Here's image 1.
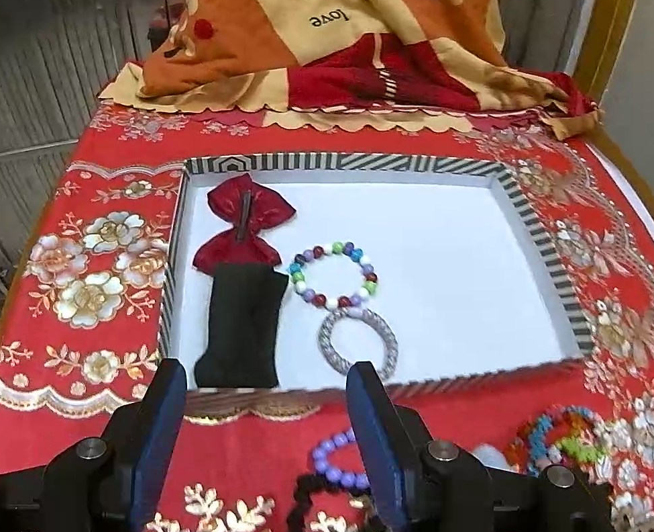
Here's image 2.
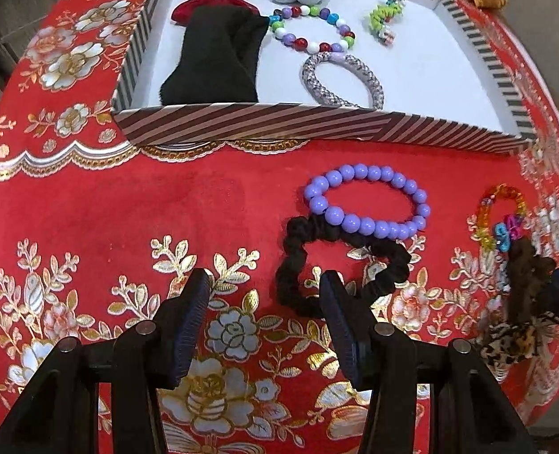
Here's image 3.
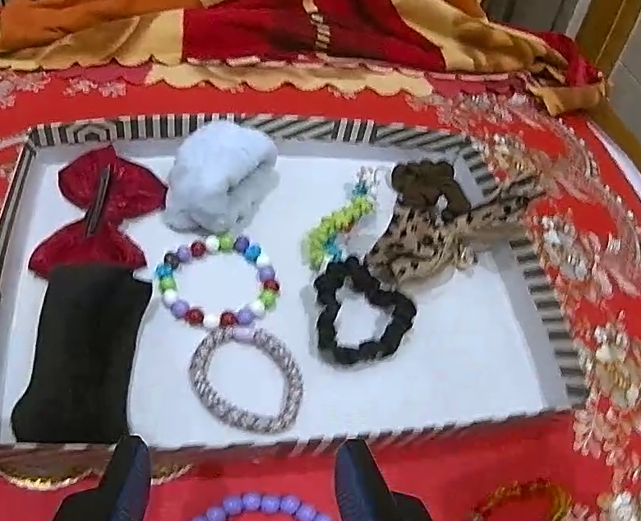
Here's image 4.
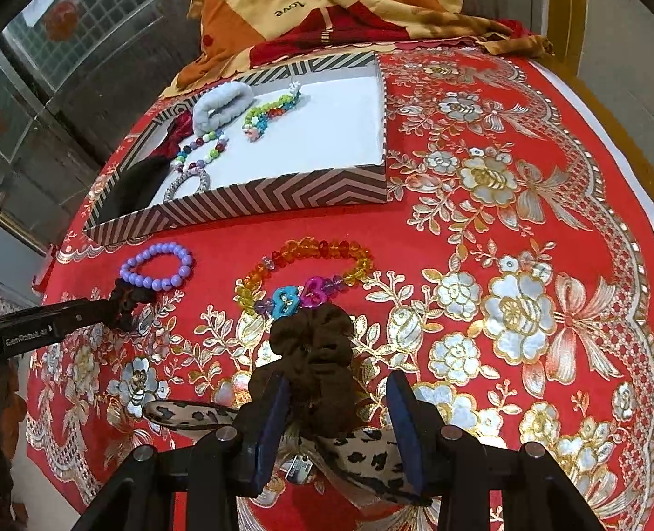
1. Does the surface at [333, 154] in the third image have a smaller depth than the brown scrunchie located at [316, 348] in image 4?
no
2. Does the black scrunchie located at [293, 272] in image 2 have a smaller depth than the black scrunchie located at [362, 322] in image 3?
yes
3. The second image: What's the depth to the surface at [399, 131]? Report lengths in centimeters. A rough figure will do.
15 centimeters
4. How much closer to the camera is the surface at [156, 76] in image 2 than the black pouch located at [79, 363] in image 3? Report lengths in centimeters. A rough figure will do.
5 centimeters
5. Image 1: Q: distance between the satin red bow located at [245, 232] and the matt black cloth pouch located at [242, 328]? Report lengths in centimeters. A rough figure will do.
10 centimeters
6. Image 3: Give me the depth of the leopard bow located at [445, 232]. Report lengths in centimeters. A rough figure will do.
33 centimeters
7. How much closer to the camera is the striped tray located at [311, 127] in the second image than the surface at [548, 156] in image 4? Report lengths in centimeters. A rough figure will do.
5 centimeters
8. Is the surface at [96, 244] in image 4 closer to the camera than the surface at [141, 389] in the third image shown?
no
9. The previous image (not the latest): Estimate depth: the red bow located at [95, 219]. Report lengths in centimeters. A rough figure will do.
28 centimeters
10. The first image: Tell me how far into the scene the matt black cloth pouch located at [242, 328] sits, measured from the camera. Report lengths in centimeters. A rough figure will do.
26 centimeters
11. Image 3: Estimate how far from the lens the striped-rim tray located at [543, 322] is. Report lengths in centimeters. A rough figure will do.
30 centimeters
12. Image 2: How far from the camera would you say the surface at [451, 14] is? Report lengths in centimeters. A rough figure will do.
21 centimeters
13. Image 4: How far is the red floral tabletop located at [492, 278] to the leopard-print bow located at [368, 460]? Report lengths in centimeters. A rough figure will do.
12 centimeters
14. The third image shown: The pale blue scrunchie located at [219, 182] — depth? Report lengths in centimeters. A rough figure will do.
29 centimeters
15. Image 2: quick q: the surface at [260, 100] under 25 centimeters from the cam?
yes
